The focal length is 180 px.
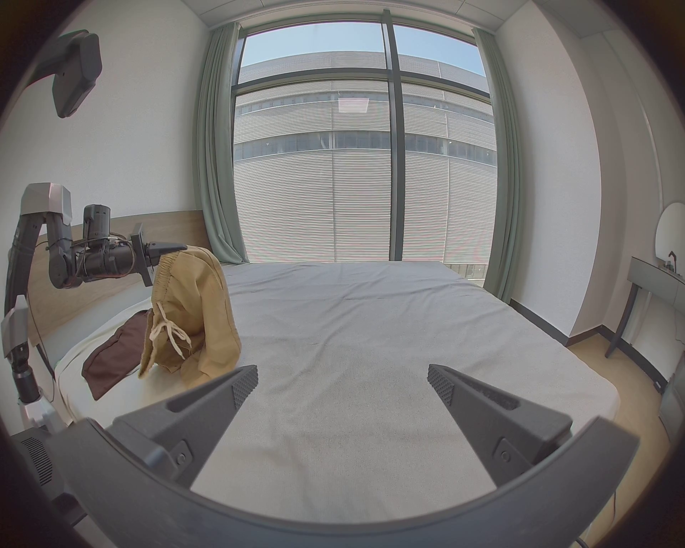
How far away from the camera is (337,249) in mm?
1574

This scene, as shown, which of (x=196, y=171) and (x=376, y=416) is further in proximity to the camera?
(x=196, y=171)

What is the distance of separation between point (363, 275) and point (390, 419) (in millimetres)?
871

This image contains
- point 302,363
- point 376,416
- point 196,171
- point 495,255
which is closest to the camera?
point 376,416

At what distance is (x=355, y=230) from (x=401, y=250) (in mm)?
418

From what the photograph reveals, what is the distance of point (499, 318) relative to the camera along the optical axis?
58.5 centimetres

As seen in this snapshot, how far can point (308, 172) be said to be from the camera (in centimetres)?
137.6

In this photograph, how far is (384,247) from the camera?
5.180 feet

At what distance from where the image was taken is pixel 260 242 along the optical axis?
1.513 meters

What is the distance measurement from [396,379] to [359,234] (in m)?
1.295

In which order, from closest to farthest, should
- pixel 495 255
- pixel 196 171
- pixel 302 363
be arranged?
pixel 302 363, pixel 196 171, pixel 495 255

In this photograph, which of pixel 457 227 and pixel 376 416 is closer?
pixel 376 416

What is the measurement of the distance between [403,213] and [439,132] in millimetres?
793

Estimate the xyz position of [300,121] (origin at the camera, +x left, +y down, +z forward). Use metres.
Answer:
(0.339, -1.259, 1.243)

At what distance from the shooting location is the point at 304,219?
58.46 inches

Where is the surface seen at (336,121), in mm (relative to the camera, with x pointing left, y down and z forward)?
(47, -1253, 1257)

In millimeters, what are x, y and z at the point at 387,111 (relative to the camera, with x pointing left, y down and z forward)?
(-389, -1381, 1234)

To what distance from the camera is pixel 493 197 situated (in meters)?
1.300

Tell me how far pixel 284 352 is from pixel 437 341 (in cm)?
45.3

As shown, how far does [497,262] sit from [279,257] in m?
1.916

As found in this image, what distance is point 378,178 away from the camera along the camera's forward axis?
141.0cm

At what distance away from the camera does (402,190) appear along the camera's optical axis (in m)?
1.311

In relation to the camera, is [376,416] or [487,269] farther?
[487,269]
